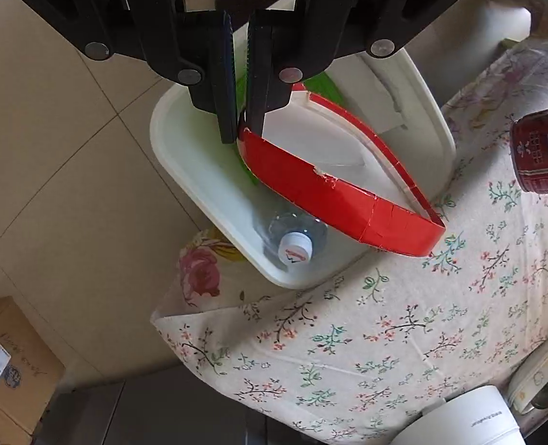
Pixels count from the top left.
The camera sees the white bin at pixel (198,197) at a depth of 240 millimeters.
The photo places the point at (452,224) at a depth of 211 millimeters.
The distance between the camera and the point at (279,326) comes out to 250 millimeters.
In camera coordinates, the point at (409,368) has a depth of 294 millimeters.
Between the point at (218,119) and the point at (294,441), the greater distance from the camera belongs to the point at (294,441).
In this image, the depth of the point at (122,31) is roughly 57 millimeters.
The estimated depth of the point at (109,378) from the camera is 727 millimeters.
